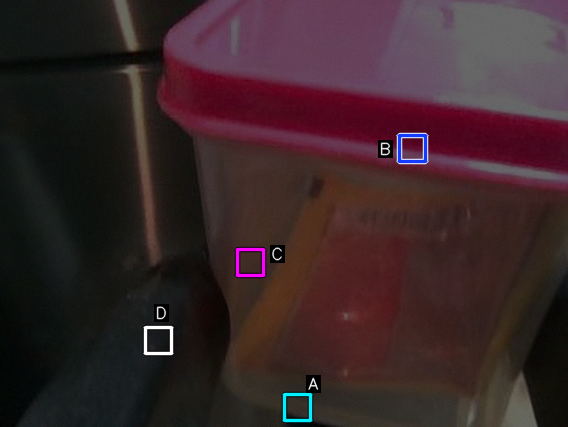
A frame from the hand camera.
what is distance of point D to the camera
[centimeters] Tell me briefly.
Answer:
Roughly 6.9 cm from the viewpoint.
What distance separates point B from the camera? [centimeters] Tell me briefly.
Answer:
Close to 6.5 cm.
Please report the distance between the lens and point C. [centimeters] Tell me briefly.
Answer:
Close to 8.7 cm.
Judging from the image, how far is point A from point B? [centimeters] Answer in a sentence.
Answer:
That's roughly 6.4 cm.
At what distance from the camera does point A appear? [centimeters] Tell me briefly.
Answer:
Roughly 11.0 cm from the viewpoint.
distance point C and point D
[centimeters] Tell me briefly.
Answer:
Somewhere around 2.2 cm.
